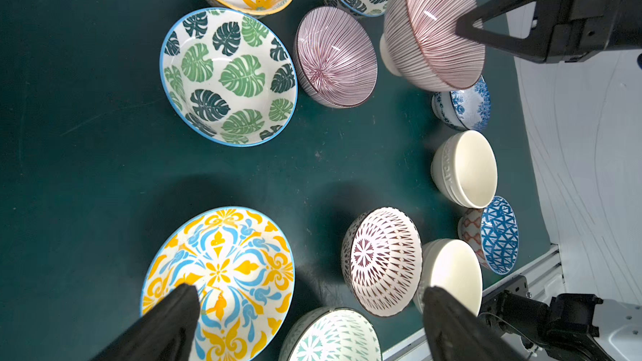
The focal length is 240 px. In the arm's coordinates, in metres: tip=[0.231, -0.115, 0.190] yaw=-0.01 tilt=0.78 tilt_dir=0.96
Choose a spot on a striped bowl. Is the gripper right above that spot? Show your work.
Striped bowl: at (450, 53)
Where the gripper would land: (230, 240)
Gap right in the picture ≈ 0.182 m
Gap up in the picture ≈ 0.172 m
Picture right, in the arm's axes = (cos(yaw), sin(yaw)) = (cos(-0.01), sin(-0.01)) = (1.000, -0.010)
Picture up, in the arm's axes = (-sin(yaw), cos(yaw)) = (0.010, 1.000)
Move = gap right × picture right + gap up × picture up = 0.182 × (1.000, -0.010) + 0.172 × (0.010, 1.000) = (0.184, 0.170) m
Goal = tip + move = (0.231, -0.115) + (0.184, 0.170) = (0.415, 0.055) m
Distance to move = √(0.184² + 0.170²) = 0.251 m
Lined up (within 0.02 m)? 0.251 ≥ 0.02, so no
